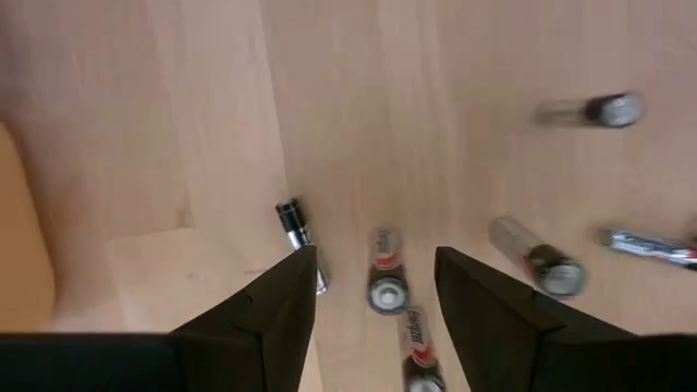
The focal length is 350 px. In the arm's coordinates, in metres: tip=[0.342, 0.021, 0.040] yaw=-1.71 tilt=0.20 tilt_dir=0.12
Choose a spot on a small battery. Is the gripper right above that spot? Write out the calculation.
Small battery: pixel (558, 272)
Where the gripper would land: (380, 228)
Offset right in the picture ≈ 0.051 m
Offset up in the picture ≈ -0.002 m
Picture right, in the arm's axes = (cos(yaw), sin(yaw)) = (cos(-1.71), sin(-1.71)) = (-0.139, -0.990)
Picture up, in the arm's axes = (-sin(yaw), cos(yaw)) = (0.990, -0.139)
Move = offset right × picture right + offset up × picture up = 0.051 × (-0.139, -0.990) + (-0.002) × (0.990, -0.139) = (-0.009, -0.050) m
New position = tip + move = (0.342, 0.021) + (-0.009, -0.050) = (0.333, -0.029) m
Distance to move = √((-0.009)² + (-0.050)²) = 0.051 m
Lined up (within 0.02 m)? 0.051 ≥ 0.02, so no
